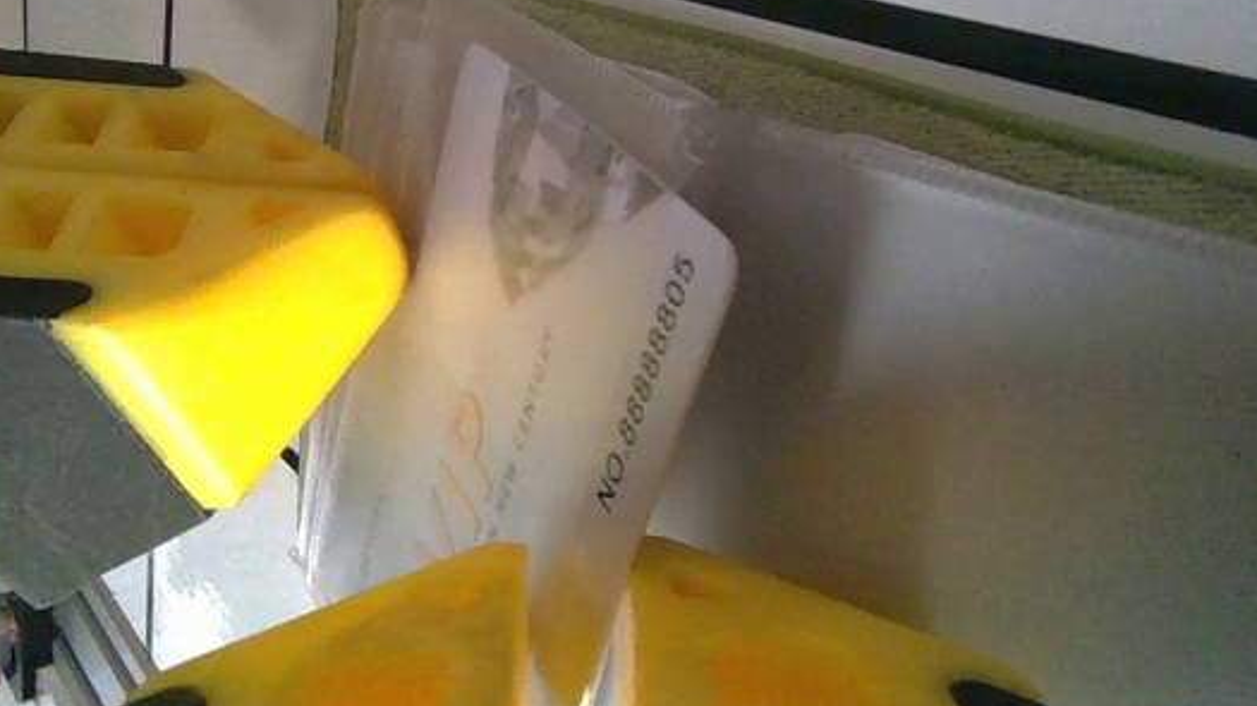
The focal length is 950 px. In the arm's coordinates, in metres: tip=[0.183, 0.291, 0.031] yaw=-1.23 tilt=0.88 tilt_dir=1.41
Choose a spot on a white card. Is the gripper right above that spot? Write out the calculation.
White card: pixel (597, 302)
Going straight down, the gripper lands at: (571, 588)
Error right in the image ~ 0.001 m
Error up in the image ~ 0.028 m
Image right, in the arm's axes = (cos(yaw), sin(yaw)) = (cos(-1.23), sin(-1.23)) = (0.334, -0.942)
Image up, in the arm's axes = (-sin(yaw), cos(yaw)) = (0.942, 0.334)
Move = error right * image right + error up * image up = 0.001 * (0.334, -0.942) + 0.028 * (0.942, 0.334) = (0.027, 0.008) m
New position = tip + move = (0.183, 0.291) + (0.027, 0.008) = (0.210, 0.299) m
Length of the move = sqrt(0.027**2 + 0.008**2) = 0.028 m
Lined up (within 0.02 m)? 0.028 >= 0.02, so no
